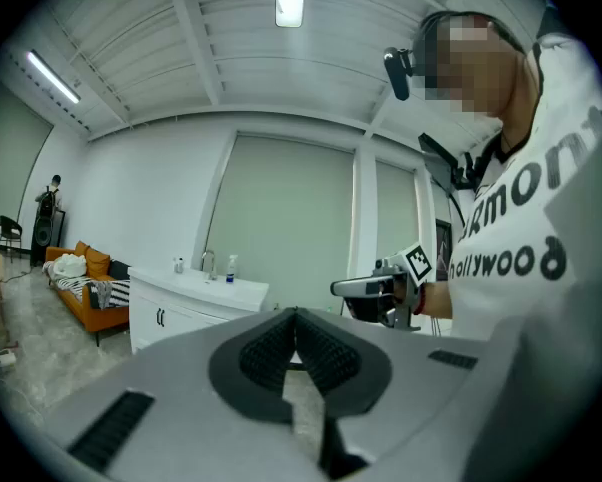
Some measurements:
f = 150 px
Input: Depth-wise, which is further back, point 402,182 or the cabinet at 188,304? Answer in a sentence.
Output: Point 402,182 is further away.
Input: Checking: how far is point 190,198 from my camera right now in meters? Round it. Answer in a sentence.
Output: I'd say 1.3 m.
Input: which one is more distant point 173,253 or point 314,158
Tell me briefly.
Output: Farther: point 314,158
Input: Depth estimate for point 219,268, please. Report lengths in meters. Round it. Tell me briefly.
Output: Roughly 1.4 m from the viewpoint.
